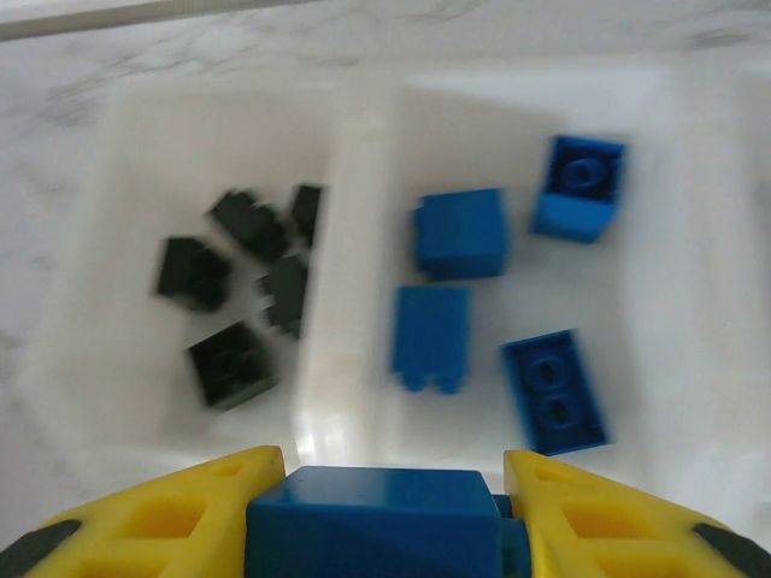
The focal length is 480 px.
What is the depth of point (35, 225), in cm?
29.8
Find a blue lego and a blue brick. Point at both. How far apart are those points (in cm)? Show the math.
Blue lego: at (560, 414), depth: about 19.1 cm
Blue brick: at (341, 523), depth: about 7.1 cm
Offset in the image plane: about 7.9 cm
Depth offset = 19.1 - 7.1 = 12.0 cm
Distance = sqrt(offset in the image plane^2 + depth offset^2) = sqrt(7.9^2 + 12.0^2) = 14.4 cm
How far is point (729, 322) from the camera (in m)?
0.140
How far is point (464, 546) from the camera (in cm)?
6.9
